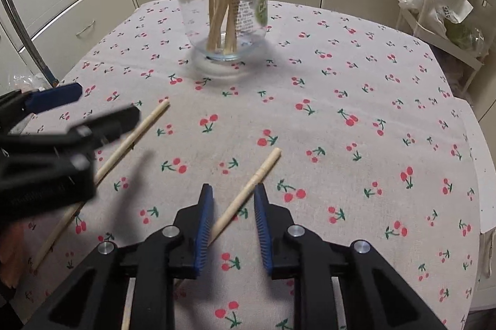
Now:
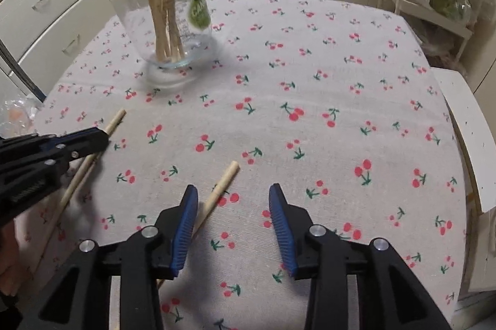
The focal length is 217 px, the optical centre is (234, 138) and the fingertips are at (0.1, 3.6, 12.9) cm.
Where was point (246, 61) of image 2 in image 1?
[299, 65]
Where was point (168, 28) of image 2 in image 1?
[226, 19]
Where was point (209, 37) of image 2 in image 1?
[263, 36]
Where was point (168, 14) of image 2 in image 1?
[229, 5]
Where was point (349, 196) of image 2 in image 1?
[397, 198]
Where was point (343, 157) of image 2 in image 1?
[393, 162]
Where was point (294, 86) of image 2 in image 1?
[347, 95]
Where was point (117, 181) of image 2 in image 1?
[163, 169]
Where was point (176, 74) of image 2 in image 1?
[228, 66]
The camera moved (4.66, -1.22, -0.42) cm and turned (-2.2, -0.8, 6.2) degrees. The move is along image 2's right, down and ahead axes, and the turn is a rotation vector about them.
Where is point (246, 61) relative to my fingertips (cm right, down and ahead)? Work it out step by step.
Match in image 1: (299, 65)
Lens distortion: too large to triangulate
Depth ≈ 19.5 cm
Right of the camera ≈ 1.2 cm
Down from the camera ≈ -7.3 cm
From the fingertips = (right, down, depth) - fingertips = (1.2, -7.3, 19.5) - (0.1, 3.6, 12.9) = (1.1, -10.9, 6.6) cm
If I closed now, would that point be between the fingertips? no
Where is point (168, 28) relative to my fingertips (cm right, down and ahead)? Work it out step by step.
Match in image 1: (226, 19)
Lens distortion: too large to triangulate
Depth ≈ 16.4 cm
Right of the camera ≈ -5.7 cm
Down from the camera ≈ -9.6 cm
From the fingertips = (right, down, depth) - fingertips = (-5.7, -9.6, 16.4) - (0.1, 3.6, 12.9) = (-5.8, -13.2, 3.5) cm
If I closed now, would that point be between the fingertips? no
